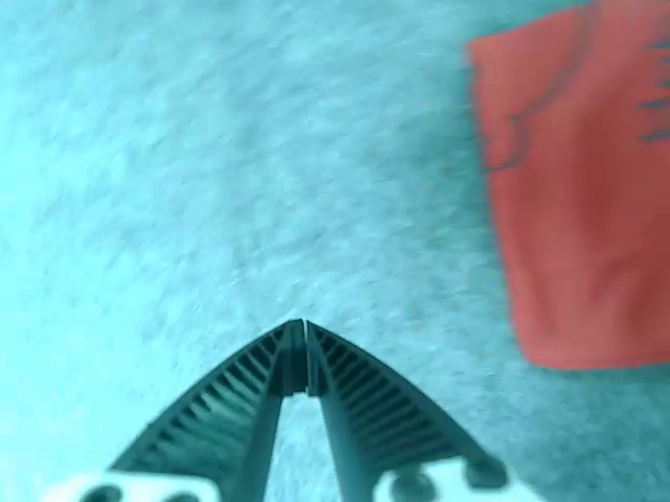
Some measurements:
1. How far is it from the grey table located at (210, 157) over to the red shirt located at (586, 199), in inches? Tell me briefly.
Roughly 7.4 inches.
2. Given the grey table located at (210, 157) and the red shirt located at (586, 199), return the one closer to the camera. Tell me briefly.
The nearer one is the red shirt.
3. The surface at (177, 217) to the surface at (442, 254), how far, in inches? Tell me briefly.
Around 5.8 inches, point to point.
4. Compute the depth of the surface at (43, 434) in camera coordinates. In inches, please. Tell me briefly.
11.3 inches from the camera.
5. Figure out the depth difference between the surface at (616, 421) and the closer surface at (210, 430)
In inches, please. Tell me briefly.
About 5.1 inches further away.
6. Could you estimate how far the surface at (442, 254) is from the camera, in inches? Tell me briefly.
Roughly 9.3 inches.
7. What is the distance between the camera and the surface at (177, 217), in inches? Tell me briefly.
Roughly 10.4 inches.
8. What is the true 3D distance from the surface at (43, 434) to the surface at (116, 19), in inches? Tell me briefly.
It's about 9.8 inches.
